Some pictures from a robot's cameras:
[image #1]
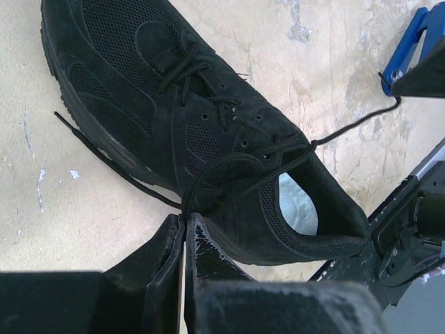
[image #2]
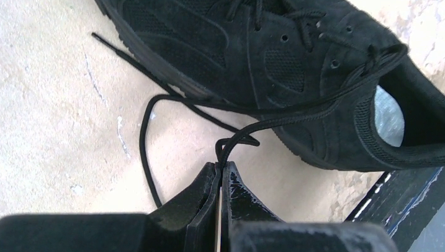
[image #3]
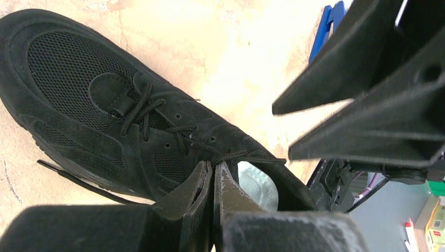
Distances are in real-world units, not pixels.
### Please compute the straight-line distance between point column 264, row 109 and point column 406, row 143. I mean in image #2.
It comes to 11.8 cm.

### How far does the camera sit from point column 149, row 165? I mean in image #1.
The camera is 20.2 cm from point column 149, row 165.

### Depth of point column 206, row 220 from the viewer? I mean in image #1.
Depth: 22.6 cm.

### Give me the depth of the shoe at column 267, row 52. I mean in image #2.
That's 14.3 cm.

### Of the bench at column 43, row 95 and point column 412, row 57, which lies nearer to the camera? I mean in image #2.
Closer: the bench at column 43, row 95

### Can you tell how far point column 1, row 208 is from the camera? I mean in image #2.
Somewhere near 17.4 cm.

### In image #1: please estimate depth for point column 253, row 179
About 18.5 cm.

